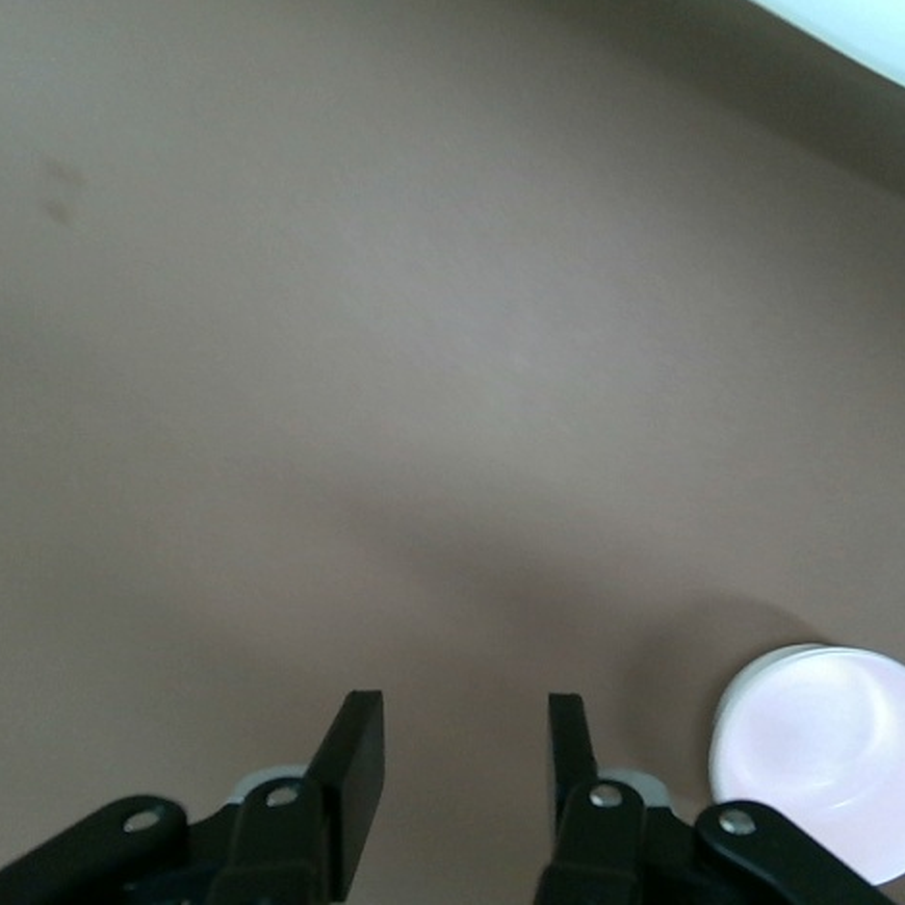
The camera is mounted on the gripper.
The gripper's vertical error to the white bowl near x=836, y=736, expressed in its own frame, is 0.11m down.
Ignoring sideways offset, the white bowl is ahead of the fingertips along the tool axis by 0.22m.
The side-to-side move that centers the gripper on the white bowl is 0.18m to the right.
